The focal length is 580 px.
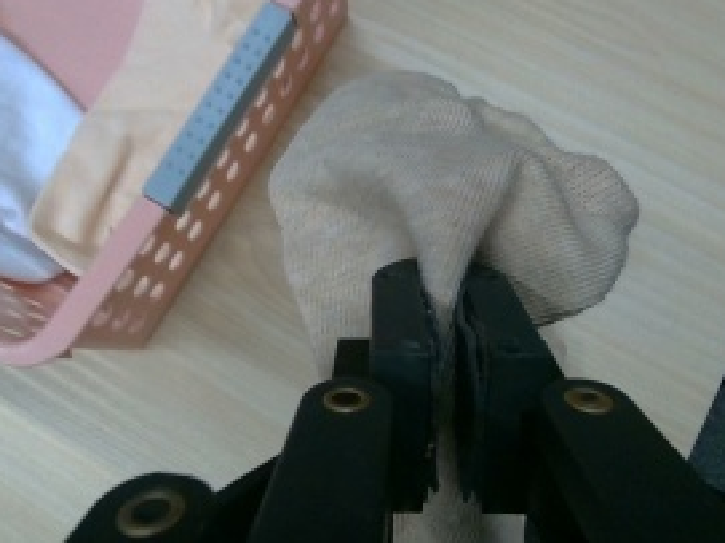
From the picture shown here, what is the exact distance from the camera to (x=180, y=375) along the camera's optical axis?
264 millimetres

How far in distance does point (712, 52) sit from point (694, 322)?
13.8 cm

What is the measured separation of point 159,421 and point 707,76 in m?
0.31

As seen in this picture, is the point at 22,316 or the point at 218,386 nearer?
the point at 22,316

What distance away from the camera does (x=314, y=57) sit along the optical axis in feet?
0.91

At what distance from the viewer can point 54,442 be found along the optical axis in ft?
0.86

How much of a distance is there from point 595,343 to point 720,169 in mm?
106

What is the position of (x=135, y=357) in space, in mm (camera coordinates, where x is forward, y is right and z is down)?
(268, -103, 39)

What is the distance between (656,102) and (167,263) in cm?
24.2

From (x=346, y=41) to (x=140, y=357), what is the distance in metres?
0.18

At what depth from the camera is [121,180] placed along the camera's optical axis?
0.868 feet

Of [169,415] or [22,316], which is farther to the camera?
[169,415]

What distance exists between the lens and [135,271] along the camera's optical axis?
22.0cm

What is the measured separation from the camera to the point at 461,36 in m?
0.29

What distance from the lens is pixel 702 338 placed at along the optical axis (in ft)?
0.83

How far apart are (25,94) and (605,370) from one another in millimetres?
297

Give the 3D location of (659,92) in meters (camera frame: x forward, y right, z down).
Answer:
(0.281, 0.147, -0.089)

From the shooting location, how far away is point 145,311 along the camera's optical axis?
248mm

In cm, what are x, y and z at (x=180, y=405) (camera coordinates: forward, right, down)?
(26.2, -8.1, 6.0)

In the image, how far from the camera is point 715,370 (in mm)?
250

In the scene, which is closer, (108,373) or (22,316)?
(22,316)
